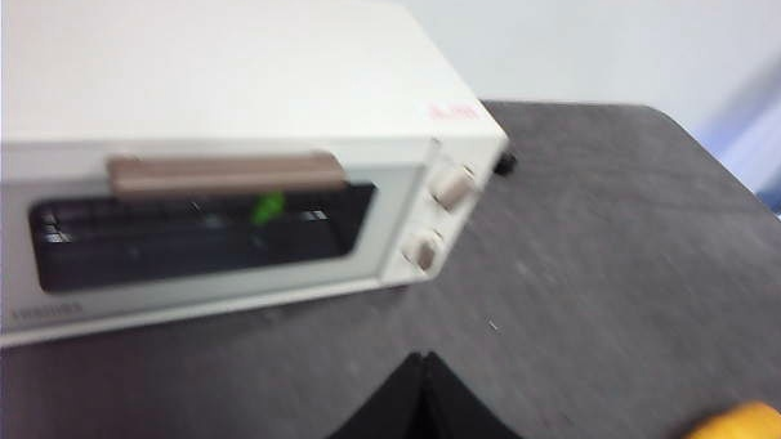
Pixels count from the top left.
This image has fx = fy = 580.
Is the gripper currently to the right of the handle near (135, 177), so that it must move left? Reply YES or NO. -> YES
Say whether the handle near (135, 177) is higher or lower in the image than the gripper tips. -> higher
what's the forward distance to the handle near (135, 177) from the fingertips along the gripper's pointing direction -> approx. 206 millimeters
